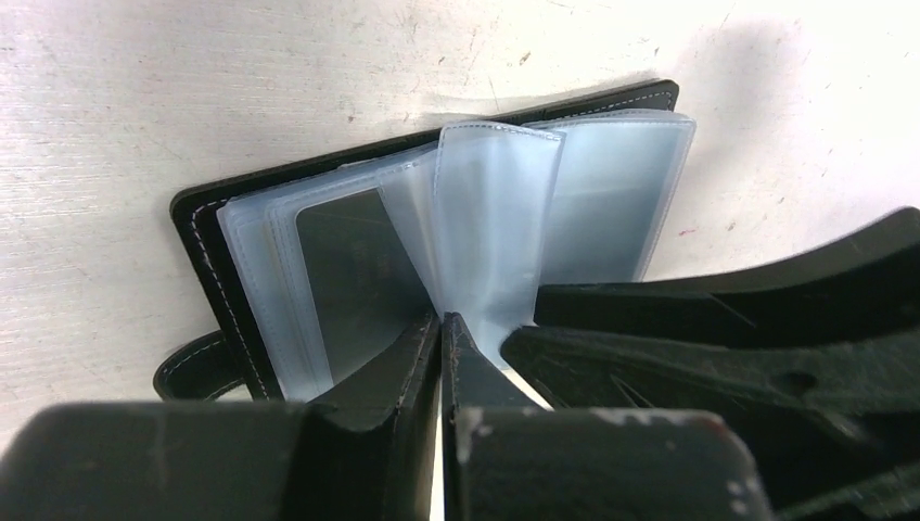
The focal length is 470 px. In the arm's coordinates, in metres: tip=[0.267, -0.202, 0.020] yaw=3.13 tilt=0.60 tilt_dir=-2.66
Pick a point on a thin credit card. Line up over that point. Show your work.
Thin credit card: at (372, 299)
Spot straight below the gripper: (421, 295)
Offset right in the picture ~ -0.018 m
Offset up in the picture ~ 0.009 m
Picture right, in the arm's axes = (cos(yaw), sin(yaw)) = (cos(3.13), sin(3.13)) = (-1.000, 0.012)
Picture up, in the arm's axes = (-sin(yaw), cos(yaw)) = (-0.012, -1.000)
Move = offset right * picture right + offset up * picture up = -0.018 * (-1.000, 0.012) + 0.009 * (-0.012, -1.000) = (0.018, -0.009) m
Goal = tip + move = (0.267, -0.202) + (0.018, -0.009) = (0.285, -0.211) m
Length of the move = sqrt(0.018**2 + (-0.009)**2) = 0.02012 m
Already lined up (within 0.02 m)? 0.02012 >= 0.02, so no
